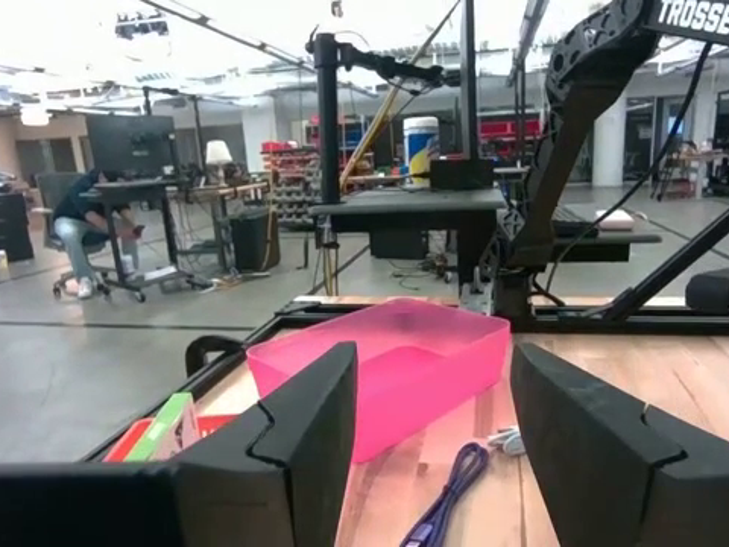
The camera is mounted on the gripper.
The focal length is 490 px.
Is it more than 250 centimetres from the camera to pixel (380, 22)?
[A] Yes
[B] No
A
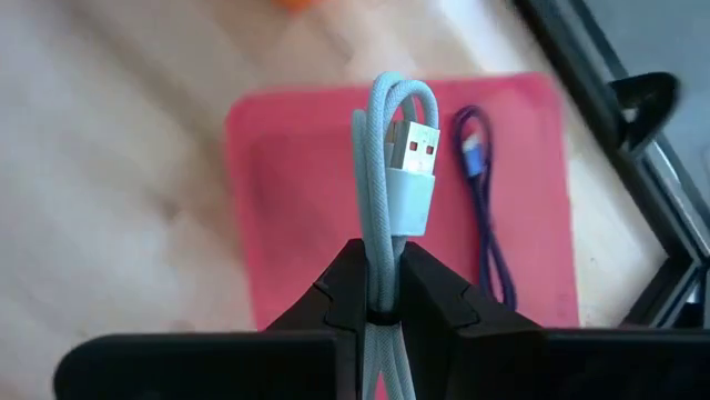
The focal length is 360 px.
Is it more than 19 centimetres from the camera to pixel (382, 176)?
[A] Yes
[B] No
B
